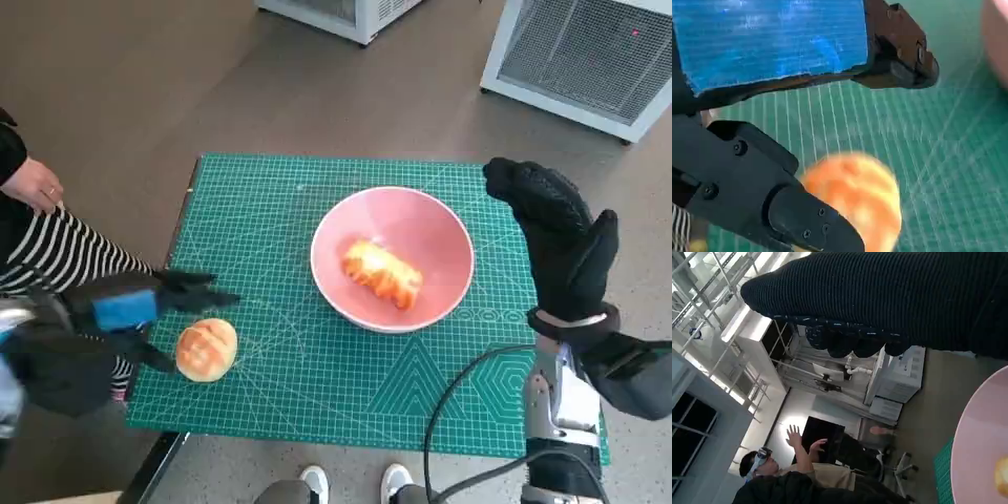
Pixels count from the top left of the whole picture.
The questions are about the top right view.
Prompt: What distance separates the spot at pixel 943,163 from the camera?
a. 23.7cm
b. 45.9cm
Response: a

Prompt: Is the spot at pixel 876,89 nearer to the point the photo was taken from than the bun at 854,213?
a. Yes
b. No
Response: b

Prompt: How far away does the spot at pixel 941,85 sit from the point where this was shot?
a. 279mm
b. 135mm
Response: a

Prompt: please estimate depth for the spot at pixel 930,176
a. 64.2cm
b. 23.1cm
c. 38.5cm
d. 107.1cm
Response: b

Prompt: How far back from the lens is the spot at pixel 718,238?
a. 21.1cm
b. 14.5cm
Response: a

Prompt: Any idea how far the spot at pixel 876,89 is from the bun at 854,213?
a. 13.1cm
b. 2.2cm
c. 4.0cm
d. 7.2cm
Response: a

